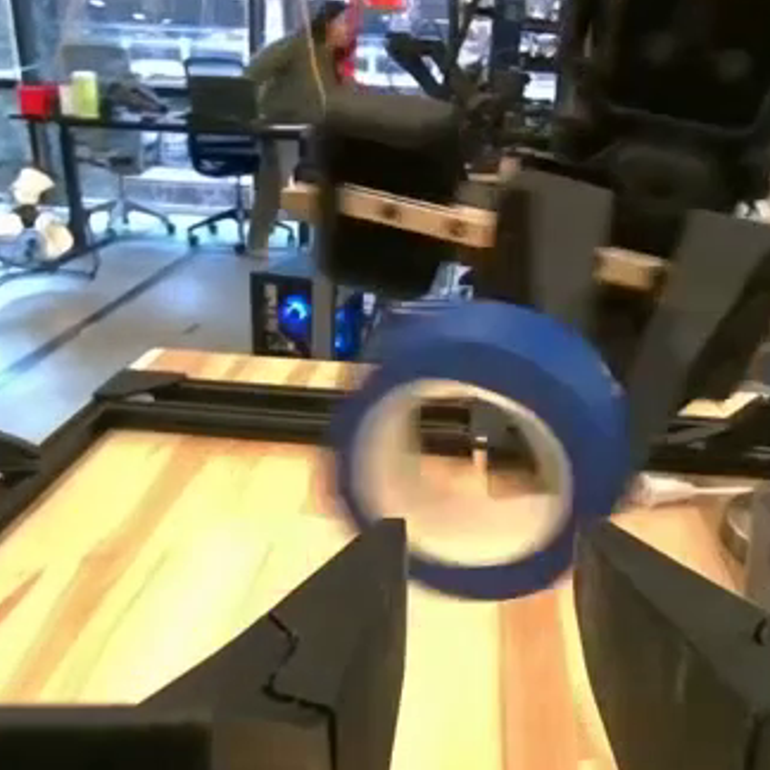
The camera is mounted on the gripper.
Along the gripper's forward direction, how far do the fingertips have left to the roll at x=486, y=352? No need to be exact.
Around 0.04 meters
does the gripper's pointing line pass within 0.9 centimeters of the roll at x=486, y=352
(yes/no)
No
